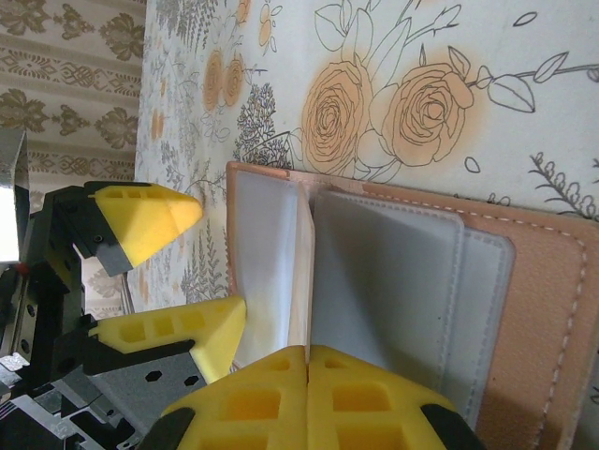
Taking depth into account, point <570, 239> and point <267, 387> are 6.2 cm apart.
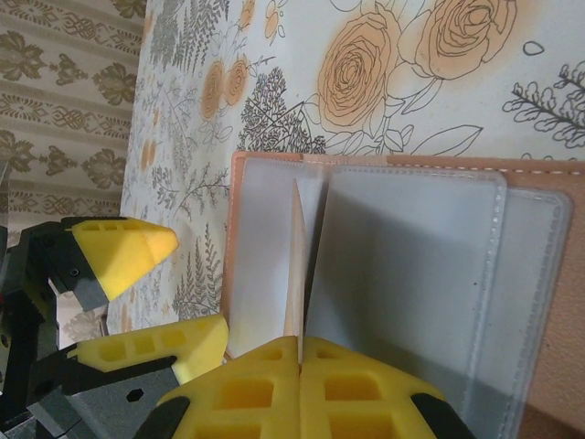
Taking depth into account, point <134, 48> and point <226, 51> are 46.5 cm apart.
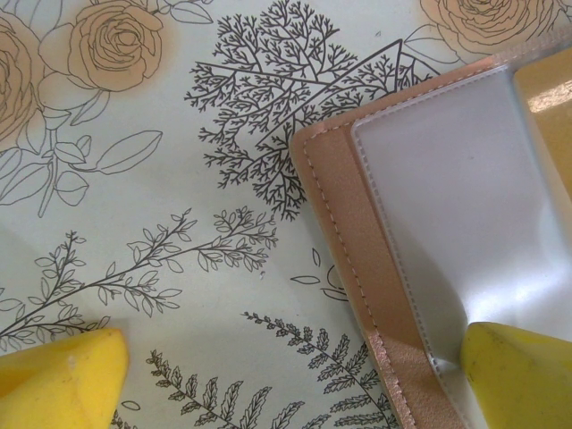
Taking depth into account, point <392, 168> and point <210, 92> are 5.5 cm apart.
